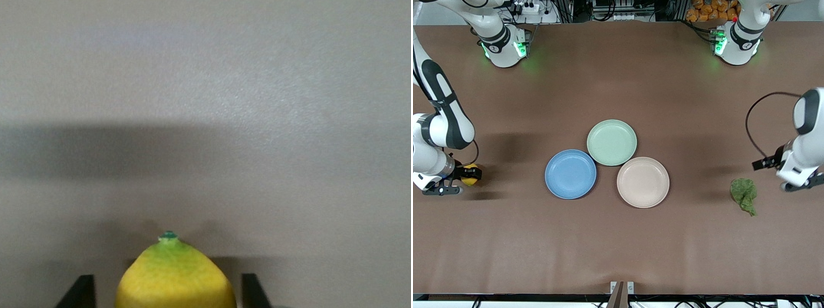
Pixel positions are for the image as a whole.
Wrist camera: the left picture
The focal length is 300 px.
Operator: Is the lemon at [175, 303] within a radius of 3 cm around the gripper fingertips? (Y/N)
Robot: N
